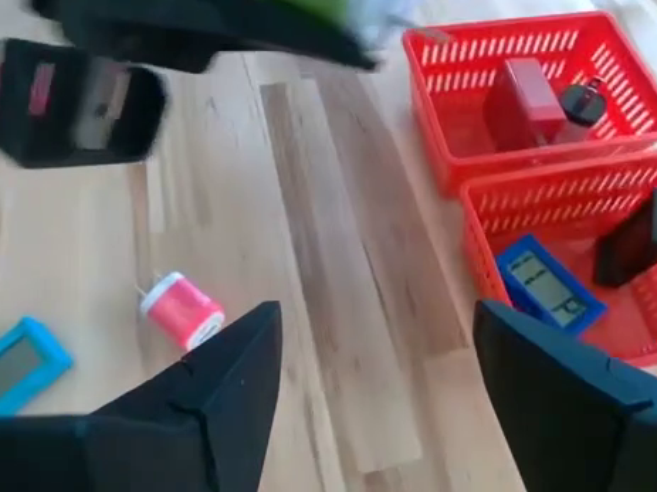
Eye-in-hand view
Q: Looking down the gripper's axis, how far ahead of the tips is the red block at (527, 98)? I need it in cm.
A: 21.1
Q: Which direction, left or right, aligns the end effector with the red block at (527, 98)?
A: right
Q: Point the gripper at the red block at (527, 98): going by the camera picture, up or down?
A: up
